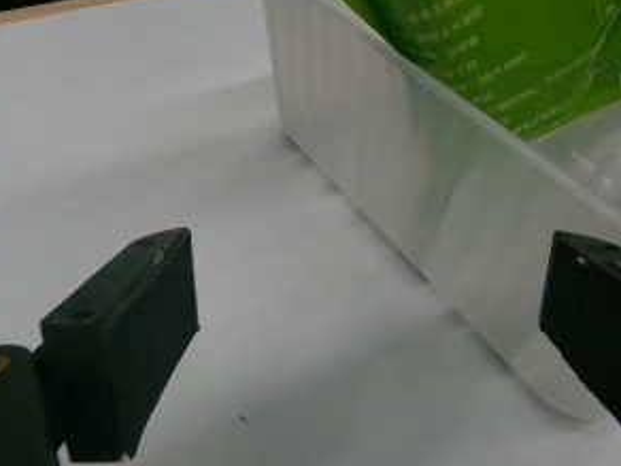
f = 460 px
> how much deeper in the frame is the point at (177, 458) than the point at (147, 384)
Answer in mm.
78mm
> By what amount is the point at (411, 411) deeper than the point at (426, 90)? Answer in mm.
22mm
